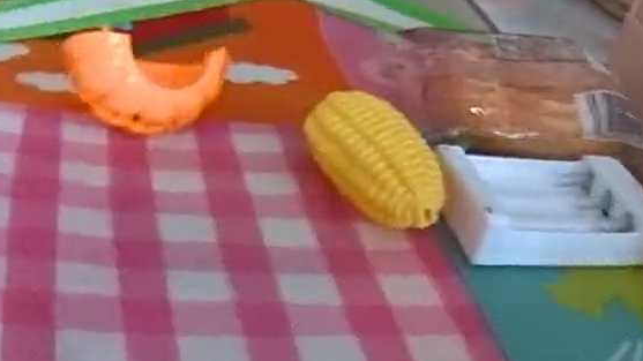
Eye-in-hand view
In the picture, if the orange shrimp toy at <144, 76> slid a little to the right, would the sideways gap between the orange shrimp toy at <144, 76> and the toy corn at <375, 157> widen? no
If something were placed exactly halfway between the toy corn at <375, 157> and the bread packet at <514, 93>, would it appear to the right of the toy corn at <375, 157>? yes
To make the bread packet at <514, 93> bump the orange shrimp toy at <144, 76> by a sideways shove, should the shove go leftward or rightward, as the camera sees it? leftward
